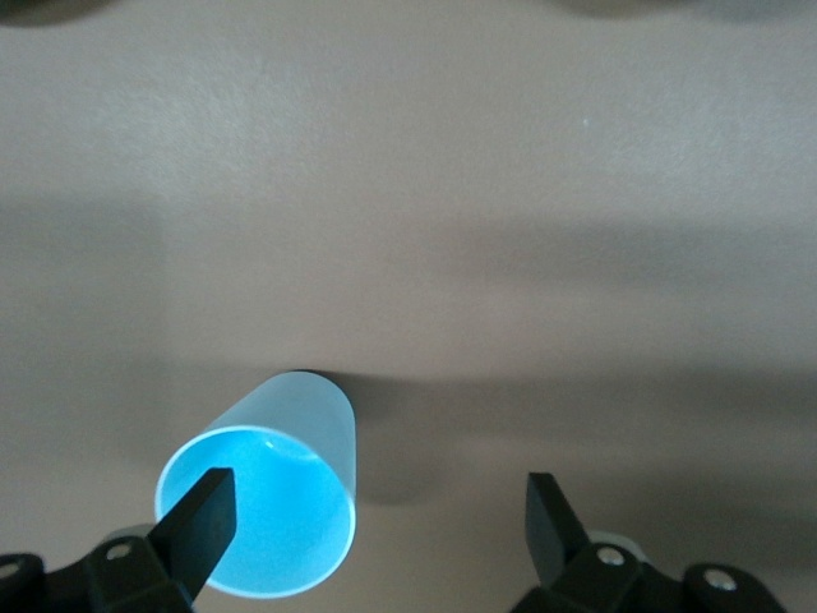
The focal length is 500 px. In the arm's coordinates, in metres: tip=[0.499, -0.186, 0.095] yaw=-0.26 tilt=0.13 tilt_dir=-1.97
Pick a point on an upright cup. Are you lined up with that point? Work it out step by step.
Upright cup: at (267, 506)
Spot straight below the gripper: (396, 387)
Offset right in the image: about -0.062 m
Offset up in the image: about -0.044 m
Image right, in the arm's axes = (cos(yaw), sin(yaw)) = (cos(-0.26), sin(-0.26)) = (0.966, -0.257)
Image up, in the arm's axes = (-sin(yaw), cos(yaw)) = (0.257, 0.966)
Move = offset right * image right + offset up * image up = -0.062 * (0.966, -0.257) + (-0.044) * (0.257, 0.966) = (-0.071, -0.027) m
Goal = tip + move = (0.499, -0.186) + (-0.071, -0.027) = (0.428, -0.213) m
Distance to move = sqrt((-0.071)^2 + (-0.027)^2) = 0.076 m
Lined up (within 0.02 m)? 0.076 >= 0.02, so no
